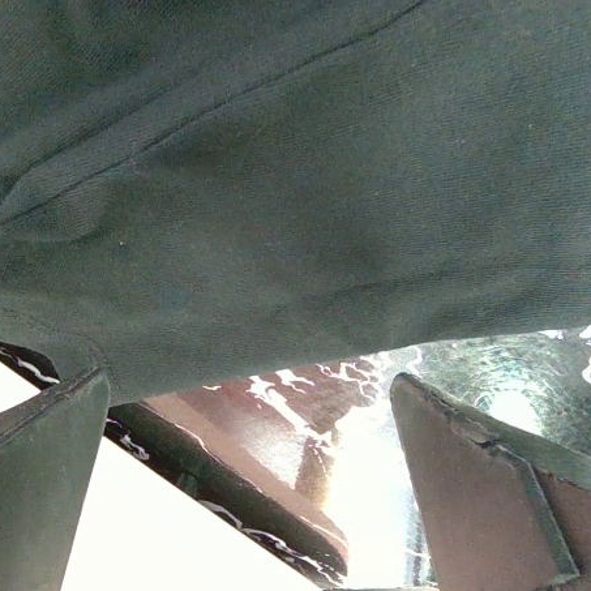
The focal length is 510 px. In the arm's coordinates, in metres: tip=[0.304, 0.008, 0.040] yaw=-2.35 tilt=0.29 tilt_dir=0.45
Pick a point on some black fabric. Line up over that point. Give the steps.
Black fabric: pixel (195, 192)
Spot straight below the gripper: (269, 332)
Gap right in the image ~ -0.017 m
Gap up in the image ~ 0.054 m
Image right, in the arm's axes = (cos(yaw), sin(yaw)) = (cos(-2.35), sin(-2.35)) = (-0.703, -0.711)
Image up, in the arm's axes = (-sin(yaw), cos(yaw)) = (0.711, -0.703)
Move = gap right * image right + gap up * image up = -0.017 * (-0.703, -0.711) + 0.054 * (0.711, -0.703) = (0.050, -0.026) m
Goal = tip + move = (0.304, 0.008) + (0.050, -0.026) = (0.354, -0.018) m
Distance to move = sqrt(0.050**2 + (-0.026)**2) = 0.056 m
Lined up before the move (within 0.02 m)? 0.056 >= 0.02, so no
